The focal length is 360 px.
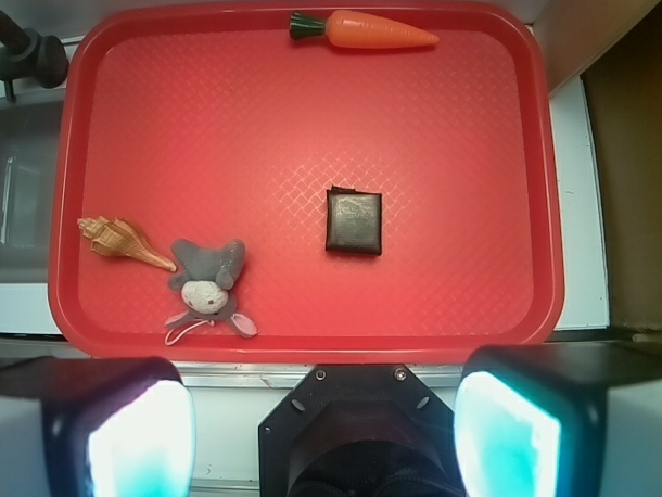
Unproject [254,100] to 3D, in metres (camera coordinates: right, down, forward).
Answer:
(-0.068, -0.132, 0.313)

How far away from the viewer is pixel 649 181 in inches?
10.25

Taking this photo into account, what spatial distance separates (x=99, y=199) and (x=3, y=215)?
11.2 cm

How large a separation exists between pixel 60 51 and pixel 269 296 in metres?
0.314

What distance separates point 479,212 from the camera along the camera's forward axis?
305 millimetres

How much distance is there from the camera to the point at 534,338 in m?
0.282

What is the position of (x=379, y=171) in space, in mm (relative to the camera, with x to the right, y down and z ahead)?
(41, -65, 307)

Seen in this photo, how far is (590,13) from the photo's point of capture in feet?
0.831

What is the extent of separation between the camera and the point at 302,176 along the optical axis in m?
0.306

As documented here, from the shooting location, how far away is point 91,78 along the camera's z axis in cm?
31.1

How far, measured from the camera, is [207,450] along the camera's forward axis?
0.283 meters

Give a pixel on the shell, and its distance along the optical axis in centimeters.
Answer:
(121,238), 27.5 centimeters

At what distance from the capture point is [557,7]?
29.0 centimetres

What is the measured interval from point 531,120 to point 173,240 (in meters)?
0.324

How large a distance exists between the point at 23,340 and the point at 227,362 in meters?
0.201
